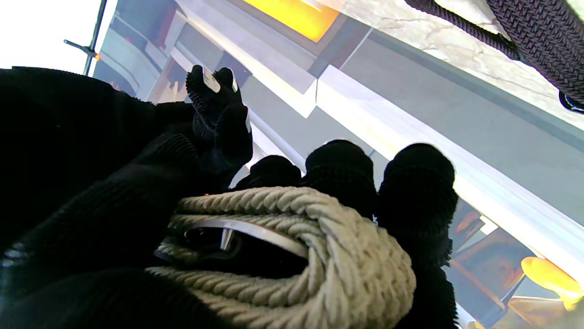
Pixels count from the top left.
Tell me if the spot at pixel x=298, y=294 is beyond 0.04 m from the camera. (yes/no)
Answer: yes
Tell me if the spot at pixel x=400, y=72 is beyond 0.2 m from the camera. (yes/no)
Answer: yes
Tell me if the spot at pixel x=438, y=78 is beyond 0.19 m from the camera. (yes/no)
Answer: yes
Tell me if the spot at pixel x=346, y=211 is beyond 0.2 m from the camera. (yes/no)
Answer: no
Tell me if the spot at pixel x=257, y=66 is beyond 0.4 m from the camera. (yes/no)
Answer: yes
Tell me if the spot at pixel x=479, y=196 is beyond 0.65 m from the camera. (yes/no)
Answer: no
